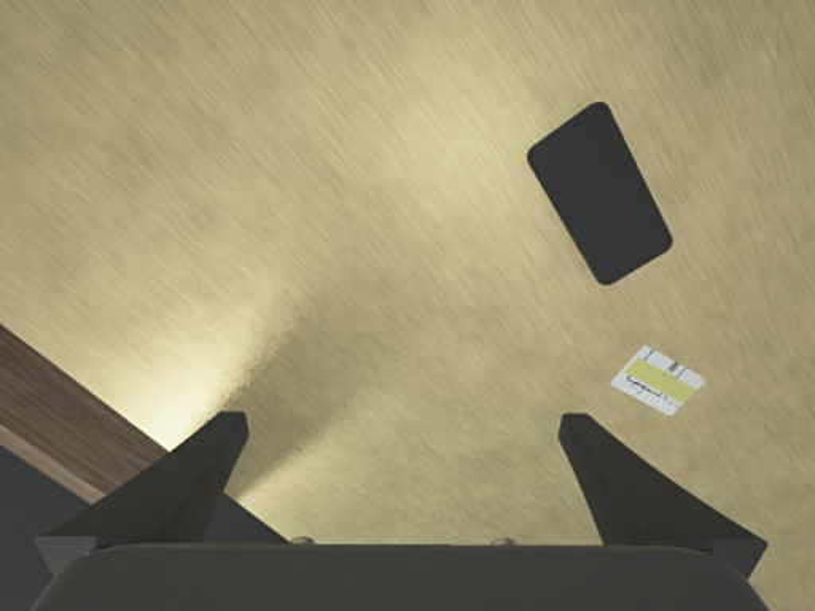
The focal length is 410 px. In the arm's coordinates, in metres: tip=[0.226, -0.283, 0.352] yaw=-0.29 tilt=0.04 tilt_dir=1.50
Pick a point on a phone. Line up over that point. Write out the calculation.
Phone: at (600, 194)
Spot straight below the gripper: (407, 228)
Gap right in the picture ~ 0.163 m
Gap up in the picture ~ 0.033 m
Picture right, in the arm's axes = (cos(yaw), sin(yaw)) = (cos(-0.29), sin(-0.29)) = (0.958, -0.286)
Picture up, in the arm's axes = (-sin(yaw), cos(yaw)) = (0.286, 0.958)
Move = gap right * picture right + gap up * picture up = 0.163 * (0.958, -0.286) + 0.033 * (0.286, 0.958) = (0.166, -0.015) m
Goal = tip + move = (0.226, -0.283) + (0.166, -0.015) = (0.392, -0.298) m
Distance to move = sqrt(0.166**2 + (-0.015)**2) = 0.167 m
Already lined up (within 0.02 m)? 0.167 >= 0.02, so no
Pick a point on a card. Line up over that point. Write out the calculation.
Card: at (658, 381)
Spot straight below the gripper: (407, 228)
Gap right in the picture ~ 0.265 m
Gap up in the picture ~ -0.157 m
Picture right, in the arm's axes = (cos(yaw), sin(yaw)) = (cos(-0.29), sin(-0.29)) = (0.958, -0.286)
Picture up, in the arm's axes = (-sin(yaw), cos(yaw)) = (0.286, 0.958)
Move = gap right * picture right + gap up * picture up = 0.265 * (0.958, -0.286) + (-0.157) * (0.286, 0.958) = (0.209, -0.226) m
Goal = tip + move = (0.226, -0.283) + (0.209, -0.226) = (0.435, -0.509) m
Distance to move = sqrt(0.209**2 + (-0.226)**2) = 0.308 m
Already lined up (within 0.02 m)? 0.308 >= 0.02, so no
